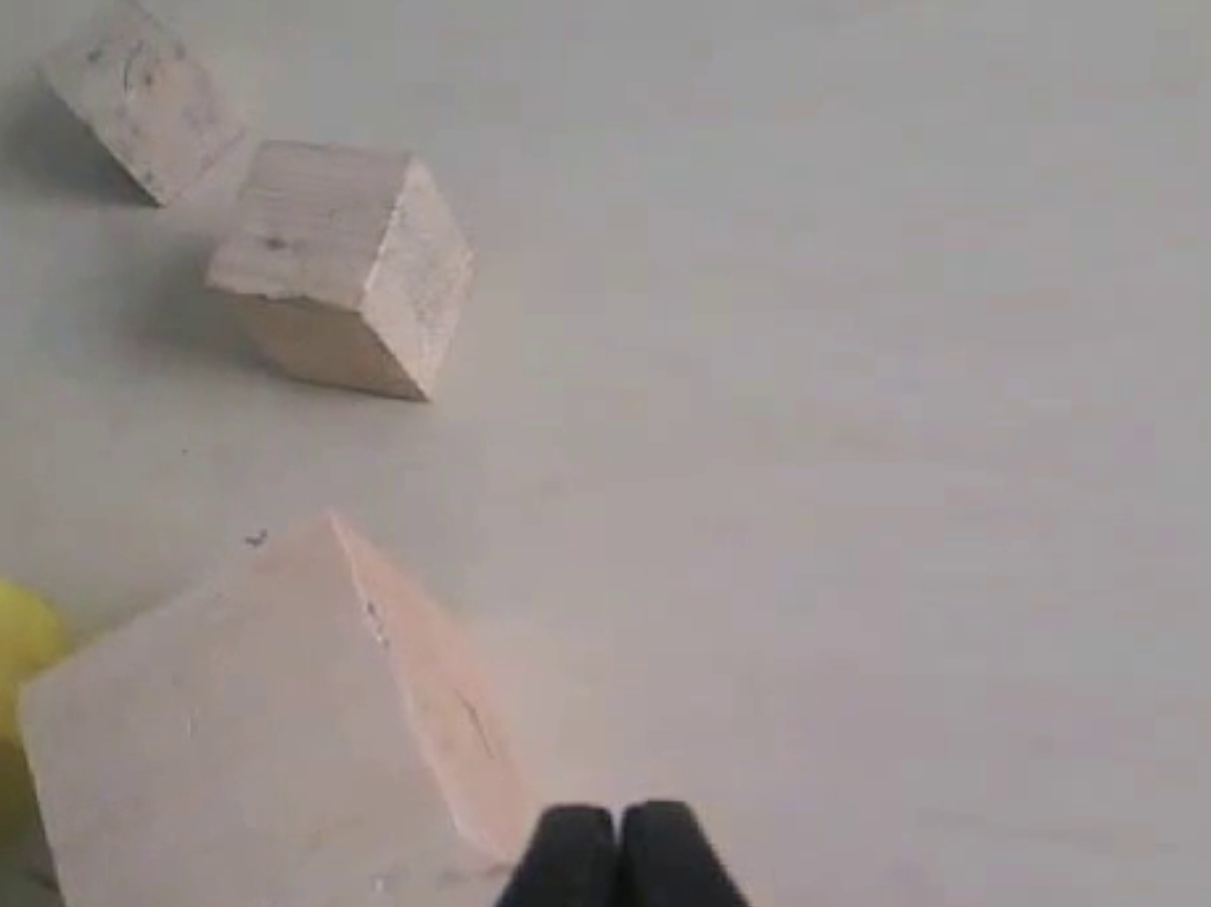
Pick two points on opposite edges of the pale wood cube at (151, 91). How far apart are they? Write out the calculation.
Real size ≈ 3.8 cm
Edge pixels: (100, 138), (191, 57)
Size in pixels = √((191 - 100)² + (138 - 57)²) = 122 px
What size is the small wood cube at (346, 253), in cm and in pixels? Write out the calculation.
Real size ≈ 7.1 cm
Edge pixels: (305, 379), (381, 151)
Size in pixels = √((381 - 305)² + (379 - 151)²) = 240 px
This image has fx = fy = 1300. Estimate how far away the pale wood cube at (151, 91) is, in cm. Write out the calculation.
Distance = focal length · real size / size in pixels = 1300 · 3.8 / 122 = 40.5 cm
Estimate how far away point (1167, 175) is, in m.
0.35
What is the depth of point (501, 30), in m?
0.43
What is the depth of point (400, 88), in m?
0.43
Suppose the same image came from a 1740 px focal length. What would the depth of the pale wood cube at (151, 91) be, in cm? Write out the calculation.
Distance = focal length · real size / size in pixels = 1740 · 3.8 / 122 = 54.2 cm
